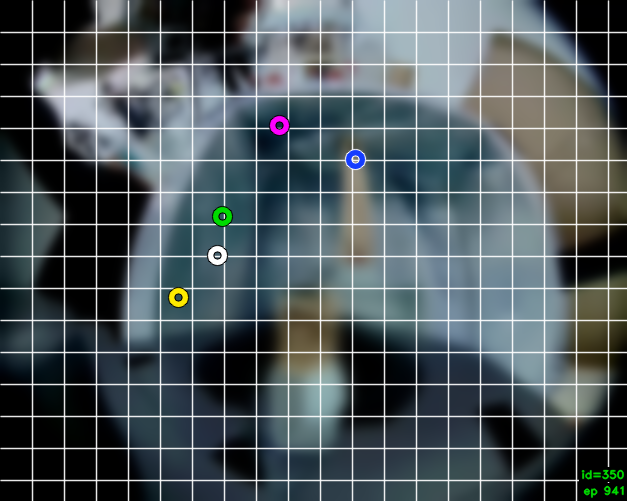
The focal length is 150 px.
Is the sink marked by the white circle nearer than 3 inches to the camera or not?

Nope

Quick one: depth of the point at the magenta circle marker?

6.1 inches

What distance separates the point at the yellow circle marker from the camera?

3.1 inches

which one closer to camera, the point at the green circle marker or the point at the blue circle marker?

The point at the green circle marker

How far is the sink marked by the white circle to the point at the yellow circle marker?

2.1 inches

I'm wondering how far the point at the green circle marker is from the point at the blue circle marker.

6.1 inches

